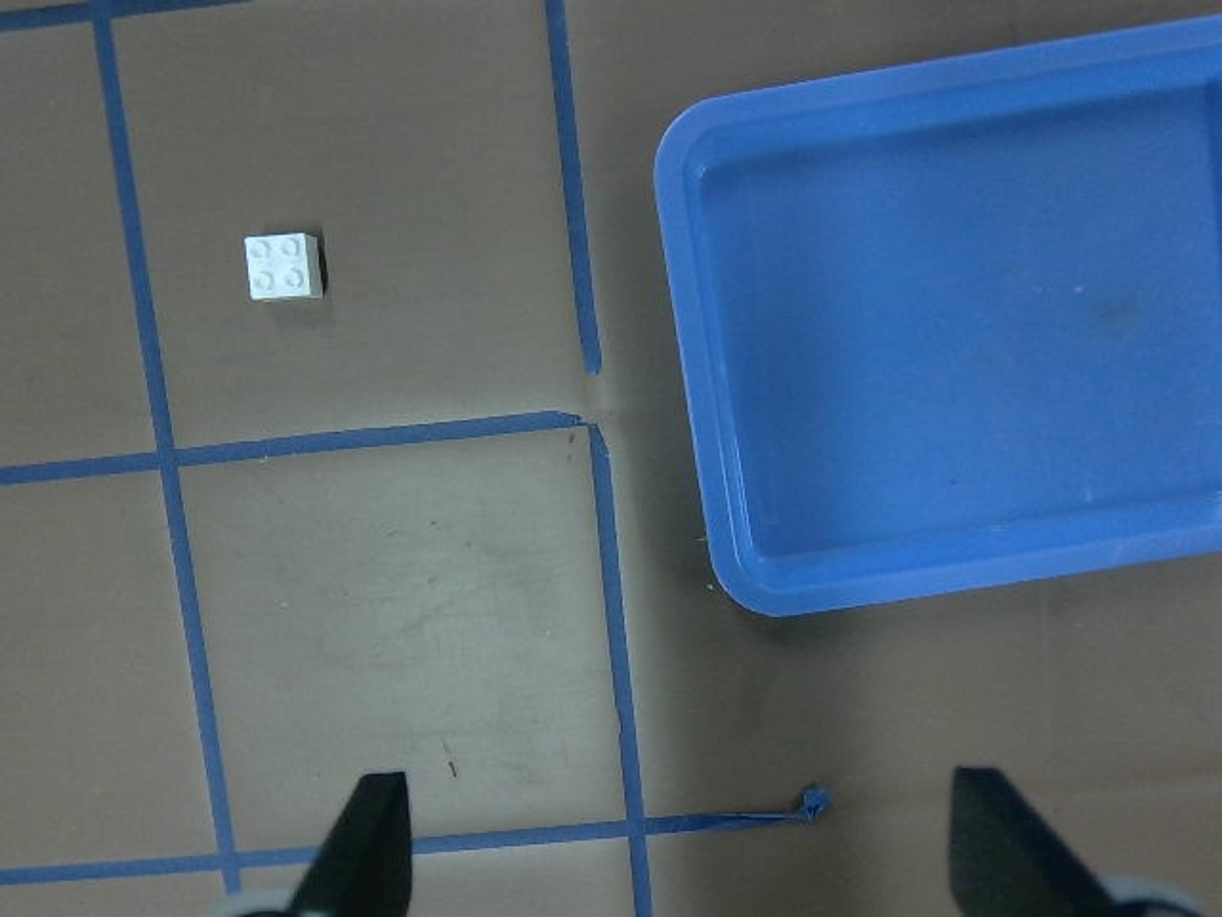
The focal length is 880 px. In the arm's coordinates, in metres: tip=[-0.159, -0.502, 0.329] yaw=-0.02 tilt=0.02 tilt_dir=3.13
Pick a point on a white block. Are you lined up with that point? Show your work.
White block: at (281, 262)
Where the gripper would land: (653, 501)
Offset right in the picture: about -0.198 m
Offset up in the picture: about 0.132 m
Picture right, in the arm's axes = (cos(yaw), sin(yaw)) = (cos(-0.02), sin(-0.02)) = (1.000, -0.020)
Picture up, in the arm's axes = (-sin(yaw), cos(yaw)) = (0.020, 1.000)
Move = offset right * picture right + offset up * picture up = -0.198 * (1.000, -0.020) + 0.132 * (0.020, 1.000) = (-0.195, 0.136) m
Target = tip + move = (-0.159, -0.502) + (-0.195, 0.136) = (-0.354, -0.366) m
Length of the move = sqrt((-0.195)^2 + 0.136^2) = 0.238 m
Lined up (within 0.02 m)? 0.238 >= 0.02, so no
